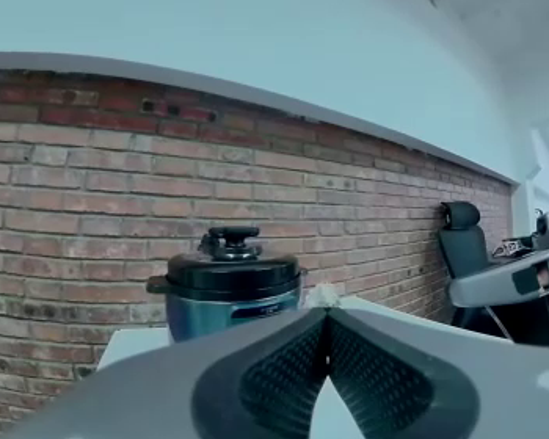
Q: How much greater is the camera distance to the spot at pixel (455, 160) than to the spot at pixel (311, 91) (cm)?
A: I'd say 48.8 centimetres.
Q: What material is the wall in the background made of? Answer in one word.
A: Brick
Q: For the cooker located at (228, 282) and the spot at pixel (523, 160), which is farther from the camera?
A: That's the spot at pixel (523, 160).
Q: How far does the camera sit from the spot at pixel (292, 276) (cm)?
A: About 40.3 centimetres.
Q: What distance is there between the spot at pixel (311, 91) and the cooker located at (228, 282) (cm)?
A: About 63.5 centimetres apart.
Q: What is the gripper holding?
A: Nothing visible.
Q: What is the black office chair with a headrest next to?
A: The chair is next to the brick wall.
